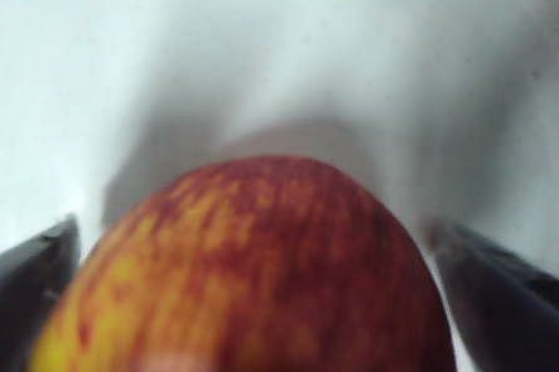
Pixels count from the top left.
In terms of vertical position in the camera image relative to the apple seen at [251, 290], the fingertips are further up.
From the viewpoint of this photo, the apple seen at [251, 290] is 8 cm away.
